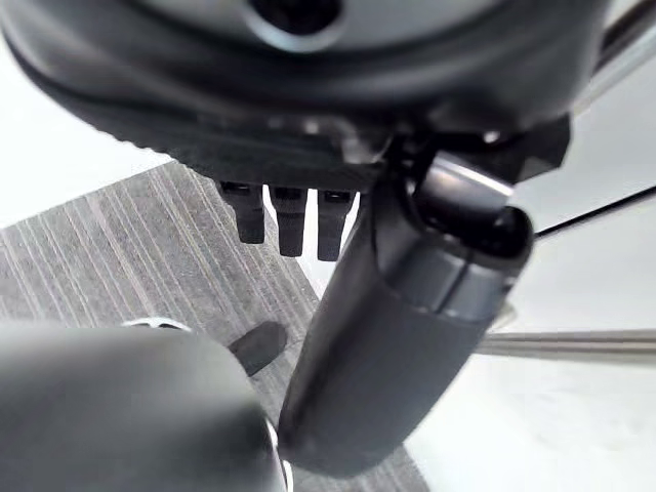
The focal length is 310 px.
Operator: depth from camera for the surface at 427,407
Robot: about 7.5 centimetres
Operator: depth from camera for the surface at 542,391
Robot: about 19.0 centimetres
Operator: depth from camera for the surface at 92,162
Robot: about 56.4 centimetres
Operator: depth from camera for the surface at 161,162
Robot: about 66.6 centimetres
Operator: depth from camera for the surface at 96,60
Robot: about 4.5 centimetres
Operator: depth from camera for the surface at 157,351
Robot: about 14.0 centimetres
